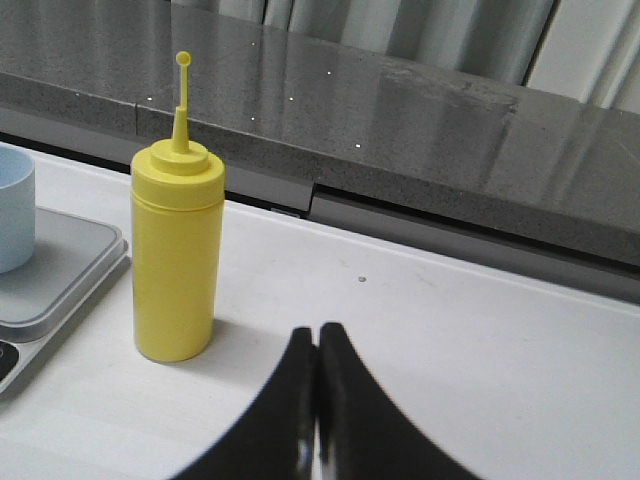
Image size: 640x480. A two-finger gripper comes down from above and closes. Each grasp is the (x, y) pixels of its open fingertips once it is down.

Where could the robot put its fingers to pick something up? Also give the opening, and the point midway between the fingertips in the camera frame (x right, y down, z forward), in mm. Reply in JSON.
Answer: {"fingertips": [[128, 155], [228, 157]], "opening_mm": 63, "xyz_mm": [-90, -48, 326]}

